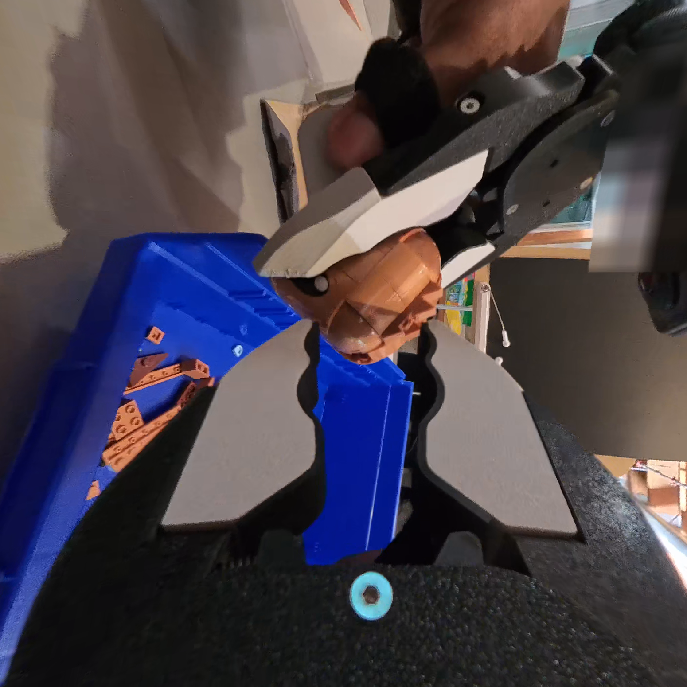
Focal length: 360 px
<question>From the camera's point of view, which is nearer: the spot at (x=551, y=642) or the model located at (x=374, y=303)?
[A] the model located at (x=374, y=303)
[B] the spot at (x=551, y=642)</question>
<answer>[B] the spot at (x=551, y=642)</answer>
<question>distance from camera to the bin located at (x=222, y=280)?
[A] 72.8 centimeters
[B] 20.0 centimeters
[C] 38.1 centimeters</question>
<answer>[B] 20.0 centimeters</answer>
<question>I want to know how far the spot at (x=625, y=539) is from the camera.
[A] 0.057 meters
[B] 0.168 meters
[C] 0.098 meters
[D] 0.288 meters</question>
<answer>[A] 0.057 meters</answer>
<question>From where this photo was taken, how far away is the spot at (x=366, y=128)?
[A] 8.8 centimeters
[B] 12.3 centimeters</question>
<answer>[B] 12.3 centimeters</answer>
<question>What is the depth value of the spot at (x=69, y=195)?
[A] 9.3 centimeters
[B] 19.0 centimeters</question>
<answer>[B] 19.0 centimeters</answer>
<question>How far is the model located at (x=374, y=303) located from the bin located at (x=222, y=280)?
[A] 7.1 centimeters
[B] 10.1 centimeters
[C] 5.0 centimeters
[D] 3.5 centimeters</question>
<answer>[B] 10.1 centimeters</answer>
